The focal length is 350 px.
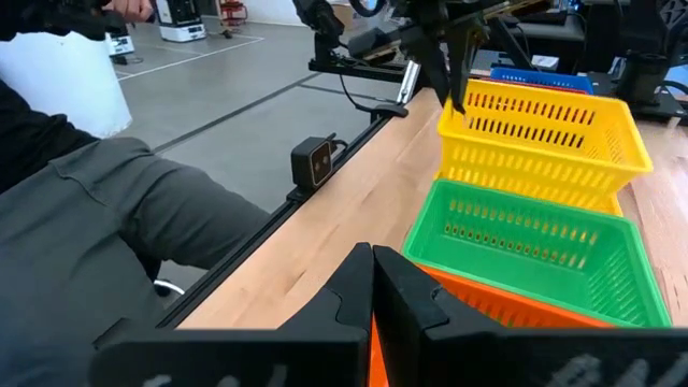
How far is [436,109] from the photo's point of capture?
2.043 ft

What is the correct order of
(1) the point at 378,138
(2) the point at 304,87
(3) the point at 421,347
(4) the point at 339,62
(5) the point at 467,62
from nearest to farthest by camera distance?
1. (3) the point at 421,347
2. (5) the point at 467,62
3. (1) the point at 378,138
4. (4) the point at 339,62
5. (2) the point at 304,87

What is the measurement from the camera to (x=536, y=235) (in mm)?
303

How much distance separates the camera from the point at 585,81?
57.2 cm

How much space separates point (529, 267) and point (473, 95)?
20.7cm

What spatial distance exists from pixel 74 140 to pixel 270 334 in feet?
2.55

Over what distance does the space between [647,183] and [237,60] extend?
12.677ft

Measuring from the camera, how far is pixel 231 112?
257.0 cm

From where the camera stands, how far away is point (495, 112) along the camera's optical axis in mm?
409

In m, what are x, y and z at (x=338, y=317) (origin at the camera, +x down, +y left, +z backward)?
(0.021, 0.001, -0.062)

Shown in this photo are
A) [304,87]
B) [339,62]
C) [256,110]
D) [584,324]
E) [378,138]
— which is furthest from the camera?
[304,87]

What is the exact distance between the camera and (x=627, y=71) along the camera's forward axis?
1.891 feet

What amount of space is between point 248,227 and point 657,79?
2.444ft

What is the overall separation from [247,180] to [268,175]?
0.11 metres

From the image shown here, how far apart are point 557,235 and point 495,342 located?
0.998 feet

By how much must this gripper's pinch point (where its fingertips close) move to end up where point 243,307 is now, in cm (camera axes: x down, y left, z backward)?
(7.0, 8.9, -17.0)

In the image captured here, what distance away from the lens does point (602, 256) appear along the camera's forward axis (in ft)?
0.92

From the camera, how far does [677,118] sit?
1.810ft

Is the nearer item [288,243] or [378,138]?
[288,243]

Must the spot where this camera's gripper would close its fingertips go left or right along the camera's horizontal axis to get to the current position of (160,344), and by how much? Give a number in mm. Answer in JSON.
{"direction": "left", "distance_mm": 29}

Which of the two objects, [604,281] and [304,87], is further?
[304,87]

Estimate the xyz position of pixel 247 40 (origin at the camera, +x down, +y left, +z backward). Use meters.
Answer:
(-1.995, 1.188, -4.415)

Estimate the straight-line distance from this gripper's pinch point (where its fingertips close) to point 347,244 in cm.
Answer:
23.1

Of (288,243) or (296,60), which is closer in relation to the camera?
(288,243)

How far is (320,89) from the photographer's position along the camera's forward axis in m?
2.97

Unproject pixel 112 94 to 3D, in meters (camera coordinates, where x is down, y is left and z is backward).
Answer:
(-0.639, 1.418, -2.142)

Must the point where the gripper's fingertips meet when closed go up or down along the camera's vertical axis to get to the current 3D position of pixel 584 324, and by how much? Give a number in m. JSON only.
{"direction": "down", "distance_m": 0.054}
